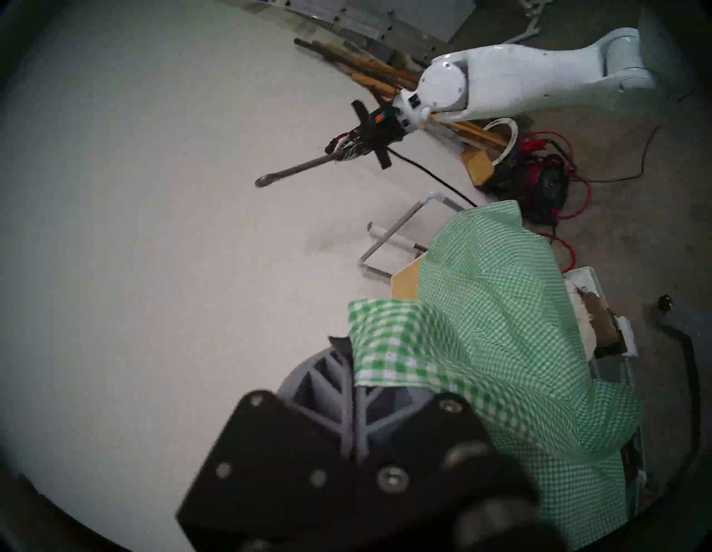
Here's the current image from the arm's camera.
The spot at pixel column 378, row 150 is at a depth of 0.528 m.
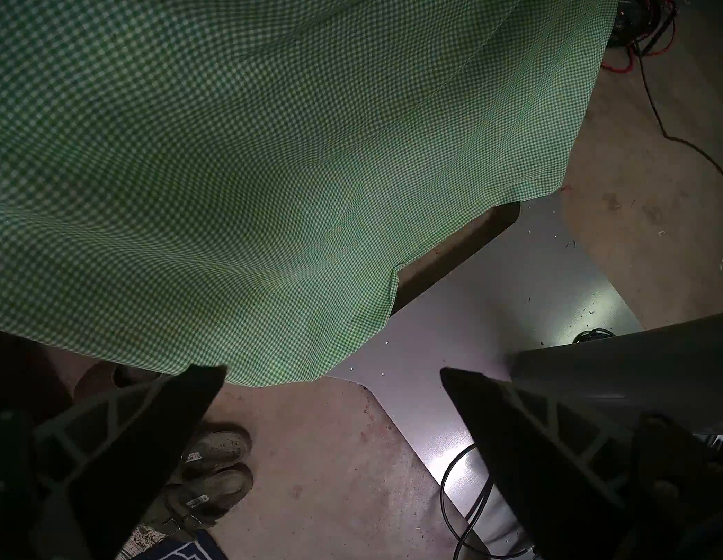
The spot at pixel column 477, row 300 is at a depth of 0.666 m.
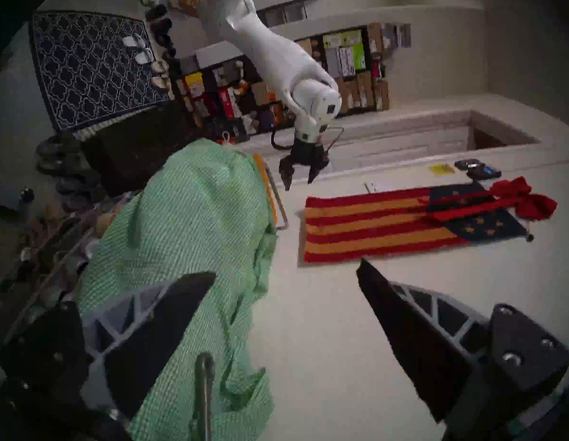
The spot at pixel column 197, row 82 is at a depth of 1.985 m.
